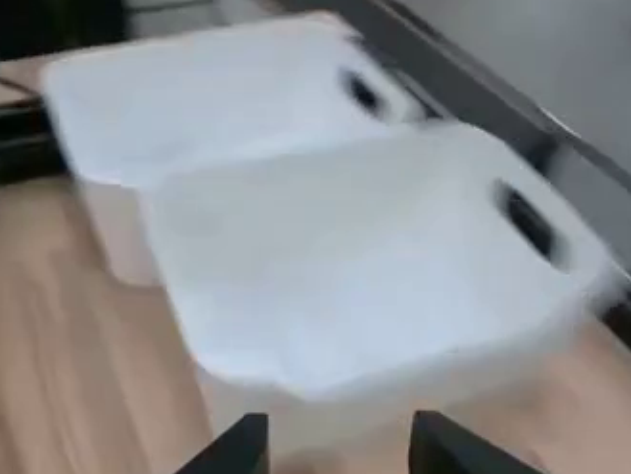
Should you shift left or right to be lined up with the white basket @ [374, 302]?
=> right
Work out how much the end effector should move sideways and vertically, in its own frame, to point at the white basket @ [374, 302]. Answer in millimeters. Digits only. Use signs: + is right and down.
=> 50, 59
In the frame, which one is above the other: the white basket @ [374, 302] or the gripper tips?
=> the white basket @ [374, 302]
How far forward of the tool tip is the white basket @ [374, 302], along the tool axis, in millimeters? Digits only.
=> 261
